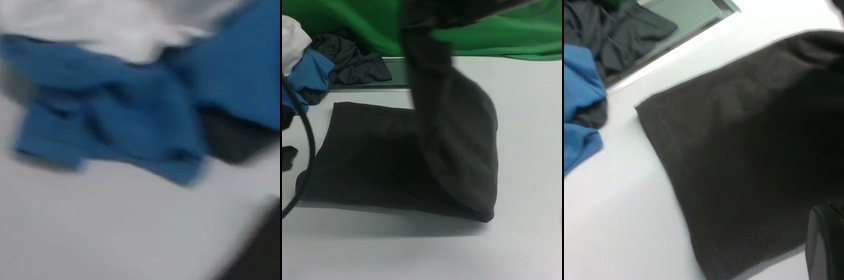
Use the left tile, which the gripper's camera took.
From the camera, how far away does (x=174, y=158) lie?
1.670ft

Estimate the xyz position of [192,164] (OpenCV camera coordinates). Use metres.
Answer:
(0.032, 0.015, 0.498)

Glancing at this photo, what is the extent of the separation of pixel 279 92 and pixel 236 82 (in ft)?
0.083

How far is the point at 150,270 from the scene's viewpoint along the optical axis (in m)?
0.470

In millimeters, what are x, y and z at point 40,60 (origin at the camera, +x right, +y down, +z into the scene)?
(-65, -52, 532)

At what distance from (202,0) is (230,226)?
0.141 metres

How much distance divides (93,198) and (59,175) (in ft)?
0.117

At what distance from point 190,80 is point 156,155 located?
5.1 centimetres

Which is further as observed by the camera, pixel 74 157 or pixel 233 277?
pixel 74 157

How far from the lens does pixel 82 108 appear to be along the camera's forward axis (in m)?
0.535

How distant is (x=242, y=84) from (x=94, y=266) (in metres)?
0.138

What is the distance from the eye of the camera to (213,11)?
1.687 ft

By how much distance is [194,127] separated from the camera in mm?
496

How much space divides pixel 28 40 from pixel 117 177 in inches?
4.38

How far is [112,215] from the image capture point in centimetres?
50.4

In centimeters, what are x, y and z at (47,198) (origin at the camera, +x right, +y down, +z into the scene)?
(-6.1, 3.8, 52.9)

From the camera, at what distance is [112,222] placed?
0.501 meters

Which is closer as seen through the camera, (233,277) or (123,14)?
(233,277)

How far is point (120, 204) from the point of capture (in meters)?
0.507

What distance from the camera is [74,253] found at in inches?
19.51
